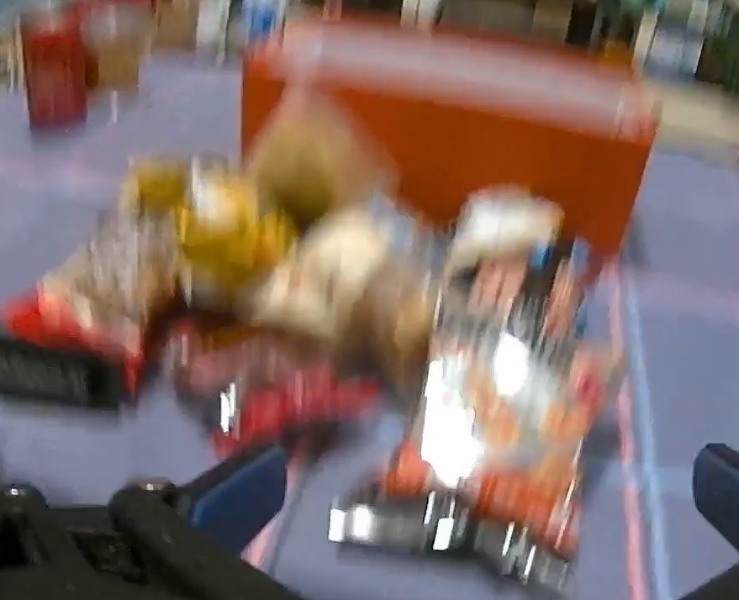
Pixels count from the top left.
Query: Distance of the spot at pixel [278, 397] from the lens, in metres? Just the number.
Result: 0.216
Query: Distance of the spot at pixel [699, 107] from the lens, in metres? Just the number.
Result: 1.476
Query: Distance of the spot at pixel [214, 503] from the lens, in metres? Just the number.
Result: 0.101
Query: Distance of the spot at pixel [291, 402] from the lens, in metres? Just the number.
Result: 0.216
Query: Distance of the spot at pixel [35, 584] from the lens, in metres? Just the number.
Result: 0.061
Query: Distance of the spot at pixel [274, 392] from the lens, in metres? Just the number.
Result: 0.216
